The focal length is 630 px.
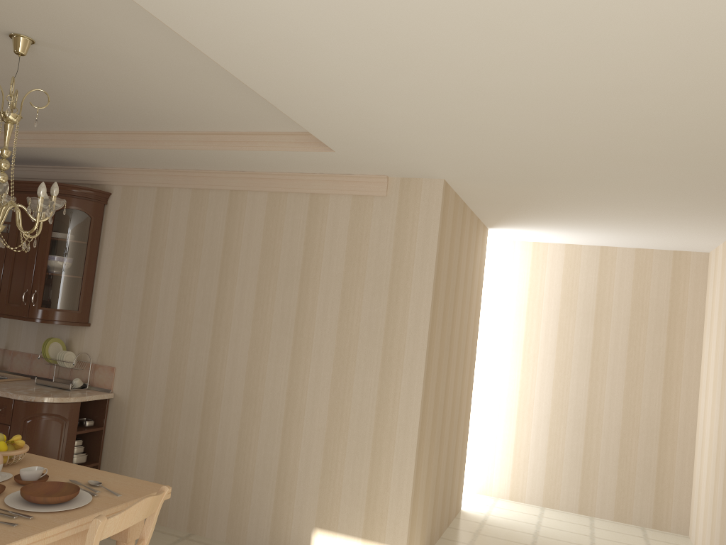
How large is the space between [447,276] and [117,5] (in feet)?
8.67

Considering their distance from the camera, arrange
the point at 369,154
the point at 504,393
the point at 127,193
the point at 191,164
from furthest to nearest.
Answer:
1. the point at 504,393
2. the point at 127,193
3. the point at 191,164
4. the point at 369,154

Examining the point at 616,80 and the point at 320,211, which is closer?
the point at 616,80

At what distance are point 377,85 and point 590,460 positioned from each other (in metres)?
4.63

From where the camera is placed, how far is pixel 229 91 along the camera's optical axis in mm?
3041

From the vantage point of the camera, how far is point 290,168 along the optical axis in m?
4.12

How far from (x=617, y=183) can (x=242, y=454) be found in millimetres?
2910

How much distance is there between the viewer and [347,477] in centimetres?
395

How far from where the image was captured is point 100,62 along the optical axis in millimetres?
2842

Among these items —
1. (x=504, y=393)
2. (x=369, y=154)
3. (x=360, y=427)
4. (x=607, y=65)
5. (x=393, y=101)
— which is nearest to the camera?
(x=607, y=65)

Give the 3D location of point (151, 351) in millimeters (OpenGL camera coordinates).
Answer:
(-1526, -570, -4532)

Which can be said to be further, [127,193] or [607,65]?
[127,193]

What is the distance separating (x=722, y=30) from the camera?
1767mm

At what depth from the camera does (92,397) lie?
173 inches

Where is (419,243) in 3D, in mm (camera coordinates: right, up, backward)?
(353, 180, -3943)

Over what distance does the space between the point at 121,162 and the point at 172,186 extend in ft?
1.29

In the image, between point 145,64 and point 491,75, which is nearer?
point 491,75

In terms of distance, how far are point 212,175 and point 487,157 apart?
2078mm

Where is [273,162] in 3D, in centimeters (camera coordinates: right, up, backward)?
(-57, 70, -401)

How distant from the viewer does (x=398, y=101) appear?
104 inches

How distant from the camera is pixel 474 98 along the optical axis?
8.19 feet

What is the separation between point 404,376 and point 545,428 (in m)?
2.68

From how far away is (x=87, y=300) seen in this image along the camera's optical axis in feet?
15.4
